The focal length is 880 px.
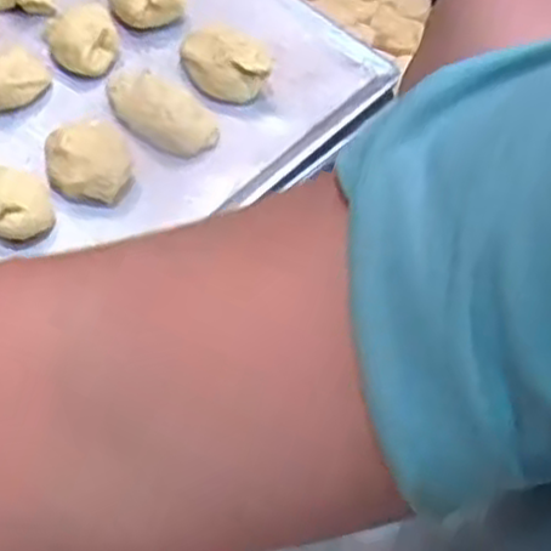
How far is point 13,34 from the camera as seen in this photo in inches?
23.17

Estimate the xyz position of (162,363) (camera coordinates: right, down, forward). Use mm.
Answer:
(-30, 23, 235)

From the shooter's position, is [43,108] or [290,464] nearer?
[290,464]

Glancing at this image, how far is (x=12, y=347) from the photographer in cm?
23.8

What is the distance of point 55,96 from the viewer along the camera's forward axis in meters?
0.569

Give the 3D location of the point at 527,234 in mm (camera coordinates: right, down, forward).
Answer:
(55, -10, 206)

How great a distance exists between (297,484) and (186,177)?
1.077ft

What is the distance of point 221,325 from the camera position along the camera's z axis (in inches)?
9.08

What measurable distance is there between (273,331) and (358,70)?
39.6cm

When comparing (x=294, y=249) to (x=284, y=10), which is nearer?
(x=294, y=249)

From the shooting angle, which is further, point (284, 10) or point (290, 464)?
point (284, 10)

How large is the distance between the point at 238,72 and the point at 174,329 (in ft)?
1.163

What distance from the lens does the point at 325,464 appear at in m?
0.236

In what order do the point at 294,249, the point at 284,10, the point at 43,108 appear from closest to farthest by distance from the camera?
the point at 294,249
the point at 43,108
the point at 284,10

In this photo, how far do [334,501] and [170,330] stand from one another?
0.061 m

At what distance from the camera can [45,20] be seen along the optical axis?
1.948 ft

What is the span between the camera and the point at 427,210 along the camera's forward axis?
0.714ft

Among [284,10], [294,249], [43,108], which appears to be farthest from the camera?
[284,10]

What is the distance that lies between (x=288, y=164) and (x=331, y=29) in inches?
4.87

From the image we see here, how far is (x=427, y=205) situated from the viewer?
0.218 meters

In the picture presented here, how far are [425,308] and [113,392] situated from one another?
0.275 feet

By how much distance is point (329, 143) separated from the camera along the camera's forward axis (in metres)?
0.560

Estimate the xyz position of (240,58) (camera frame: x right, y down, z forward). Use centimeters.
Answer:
(-2.2, -13.8, 55.5)
